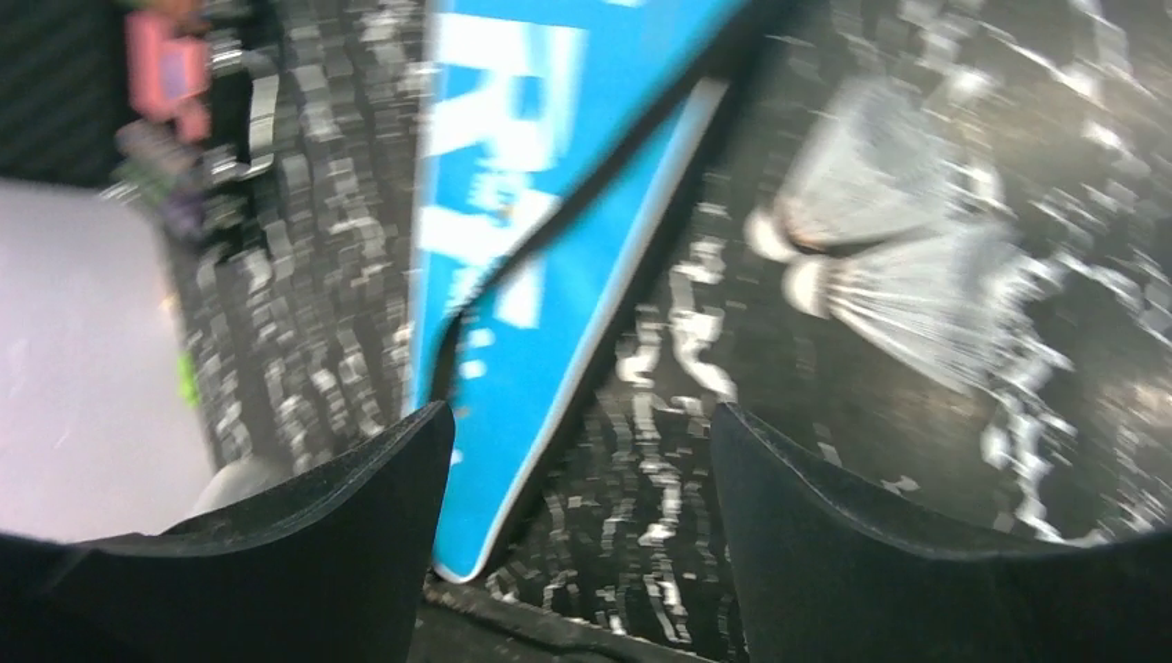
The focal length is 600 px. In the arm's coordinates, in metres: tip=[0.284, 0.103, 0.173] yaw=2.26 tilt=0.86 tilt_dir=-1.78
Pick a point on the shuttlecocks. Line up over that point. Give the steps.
Shuttlecocks: at (899, 276)
Spot straight below the gripper: (795, 314)
Offset right in the picture ≈ 0.043 m
Offset up in the picture ≈ 0.022 m
Picture right, in the arm's axes = (cos(yaw), sin(yaw)) = (cos(2.26), sin(2.26)) = (-0.636, 0.772)
Picture up, in the arm's axes = (-sin(yaw), cos(yaw)) = (-0.772, -0.636)
Move = offset right * picture right + offset up * picture up = 0.043 * (-0.636, 0.772) + 0.022 * (-0.772, -0.636) = (-0.044, 0.019) m
New position = tip + move = (0.284, 0.103) + (-0.044, 0.019) = (0.240, 0.122) m
Length of the move = sqrt((-0.044)^2 + 0.019^2) = 0.048 m
Lined up to begin with (within 0.02 m)? 0.048 >= 0.02, so no
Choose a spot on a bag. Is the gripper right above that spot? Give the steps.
Bag: at (525, 276)
Spot straight below the gripper: (795, 314)
Offset right in the picture ≈ -0.159 m
Offset up in the picture ≈ 0.007 m
Picture right, in the arm's axes = (cos(yaw), sin(yaw)) = (cos(2.26), sin(2.26)) = (-0.636, 0.772)
Picture up, in the arm's axes = (-sin(yaw), cos(yaw)) = (-0.772, -0.636)
Move = offset right * picture right + offset up * picture up = -0.159 * (-0.636, 0.772) + 0.007 * (-0.772, -0.636) = (0.096, -0.127) m
New position = tip + move = (0.284, 0.103) + (0.096, -0.127) = (0.380, -0.024) m
Length of the move = sqrt(0.096^2 + (-0.127)^2) = 0.159 m
Lined up (within 0.02 m)? 0.159 >= 0.02, so no
